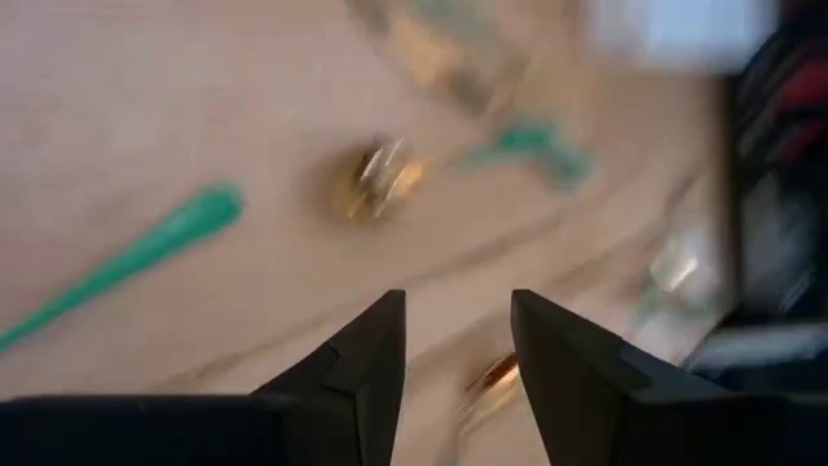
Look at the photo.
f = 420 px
Tell me whether the slim green handle at pixel (199,219) is left or right of the end effector.
Answer:
Left
Along the approach direction, how far is the slim green handle at pixel (199,219) past the fingertips?
Answer:
About 3.0 inches
